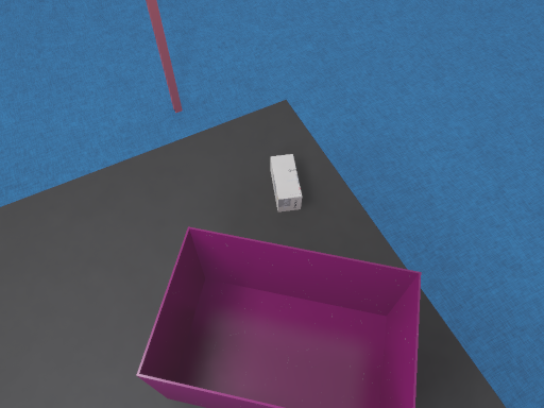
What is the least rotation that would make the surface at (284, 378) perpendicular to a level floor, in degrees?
90
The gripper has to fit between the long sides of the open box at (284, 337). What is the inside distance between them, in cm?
19.9
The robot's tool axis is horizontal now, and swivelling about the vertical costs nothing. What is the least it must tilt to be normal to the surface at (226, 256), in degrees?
0
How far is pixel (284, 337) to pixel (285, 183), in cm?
28.0
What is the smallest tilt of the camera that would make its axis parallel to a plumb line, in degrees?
31
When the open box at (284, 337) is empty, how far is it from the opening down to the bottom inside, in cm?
19.1
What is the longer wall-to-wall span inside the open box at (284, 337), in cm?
32.0
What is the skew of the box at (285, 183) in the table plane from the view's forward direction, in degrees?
9
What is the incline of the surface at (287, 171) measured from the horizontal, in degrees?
0
